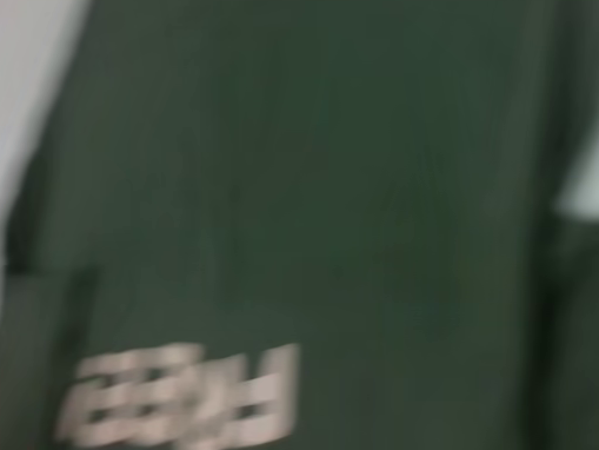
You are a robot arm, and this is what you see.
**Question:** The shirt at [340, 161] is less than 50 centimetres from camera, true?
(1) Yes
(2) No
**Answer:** (1) Yes

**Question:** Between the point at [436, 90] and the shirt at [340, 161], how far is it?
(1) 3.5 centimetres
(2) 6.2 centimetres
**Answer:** (2) 6.2 centimetres

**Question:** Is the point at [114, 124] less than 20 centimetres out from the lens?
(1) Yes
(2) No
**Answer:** (2) No

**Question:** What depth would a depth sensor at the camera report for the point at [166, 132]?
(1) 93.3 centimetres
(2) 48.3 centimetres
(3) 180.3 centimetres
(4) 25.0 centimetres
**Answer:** (2) 48.3 centimetres

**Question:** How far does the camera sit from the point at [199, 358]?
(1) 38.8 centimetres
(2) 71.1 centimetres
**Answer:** (1) 38.8 centimetres

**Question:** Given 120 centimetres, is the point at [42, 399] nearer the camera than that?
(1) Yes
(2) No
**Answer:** (1) Yes

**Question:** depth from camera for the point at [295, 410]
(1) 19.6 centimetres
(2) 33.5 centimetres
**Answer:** (2) 33.5 centimetres

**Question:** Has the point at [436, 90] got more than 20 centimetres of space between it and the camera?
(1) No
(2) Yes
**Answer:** (2) Yes

